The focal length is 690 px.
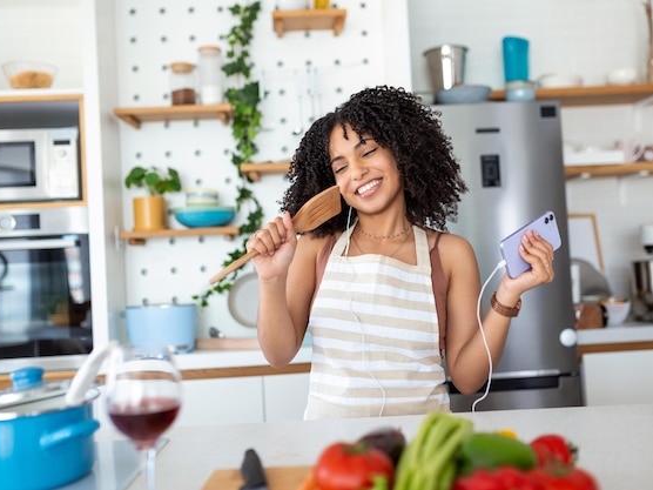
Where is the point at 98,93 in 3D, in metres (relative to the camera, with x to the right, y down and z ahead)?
(-0.91, -0.61, 2.75)

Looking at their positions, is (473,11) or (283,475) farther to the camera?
(473,11)

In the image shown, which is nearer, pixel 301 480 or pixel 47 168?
pixel 301 480

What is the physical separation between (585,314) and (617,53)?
56.0 inches

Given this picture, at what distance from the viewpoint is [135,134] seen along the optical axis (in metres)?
3.09

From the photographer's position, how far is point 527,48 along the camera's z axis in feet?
10.5

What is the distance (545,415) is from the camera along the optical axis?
120cm

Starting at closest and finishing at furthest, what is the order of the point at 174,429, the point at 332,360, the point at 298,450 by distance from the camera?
the point at 298,450
the point at 174,429
the point at 332,360

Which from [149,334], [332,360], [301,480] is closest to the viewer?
[301,480]

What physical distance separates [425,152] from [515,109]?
1158 millimetres

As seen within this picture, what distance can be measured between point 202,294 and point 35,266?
72 centimetres

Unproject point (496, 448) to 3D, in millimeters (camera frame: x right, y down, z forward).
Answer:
(146, 175, 588)

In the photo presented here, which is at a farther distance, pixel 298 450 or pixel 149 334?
pixel 149 334

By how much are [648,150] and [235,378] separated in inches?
85.8

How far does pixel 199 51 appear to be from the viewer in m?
3.01

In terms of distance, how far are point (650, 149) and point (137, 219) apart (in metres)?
2.38

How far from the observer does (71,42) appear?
10.2 feet

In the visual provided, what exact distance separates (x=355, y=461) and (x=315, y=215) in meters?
0.94

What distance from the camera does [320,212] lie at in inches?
59.1

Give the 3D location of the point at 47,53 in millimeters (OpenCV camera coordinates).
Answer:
(-1259, -864, 3107)

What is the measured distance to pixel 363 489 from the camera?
0.57m

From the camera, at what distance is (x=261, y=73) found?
2960mm

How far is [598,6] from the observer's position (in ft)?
11.1
